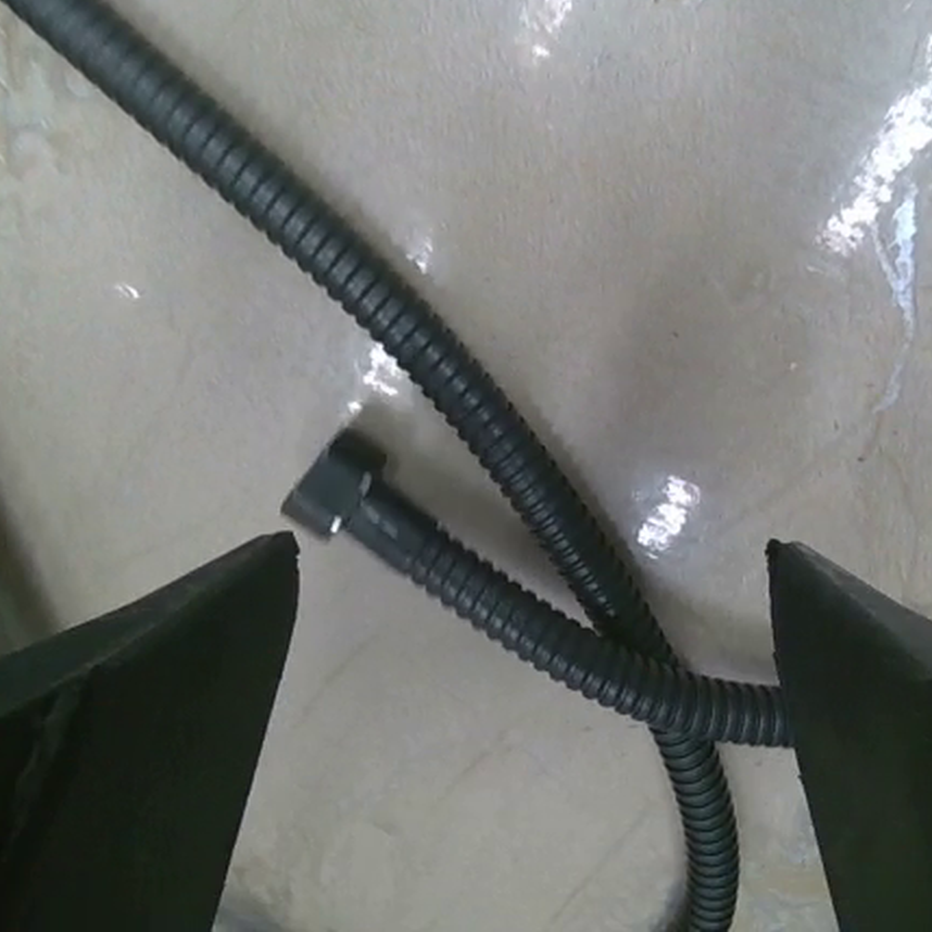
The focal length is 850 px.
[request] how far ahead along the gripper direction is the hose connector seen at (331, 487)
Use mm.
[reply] 33 millimetres
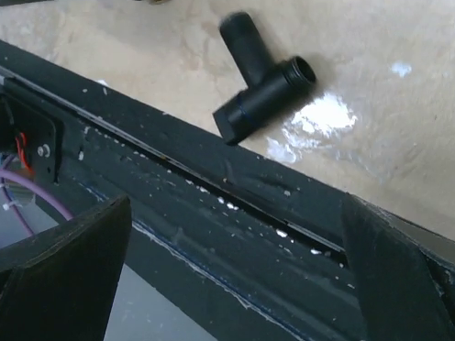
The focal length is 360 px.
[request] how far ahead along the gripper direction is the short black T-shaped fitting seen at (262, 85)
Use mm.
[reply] 75 millimetres
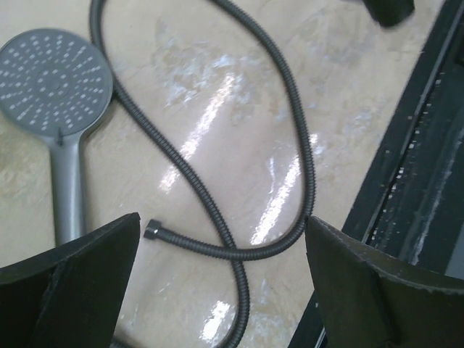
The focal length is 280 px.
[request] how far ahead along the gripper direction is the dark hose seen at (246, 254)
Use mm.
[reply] 63 millimetres
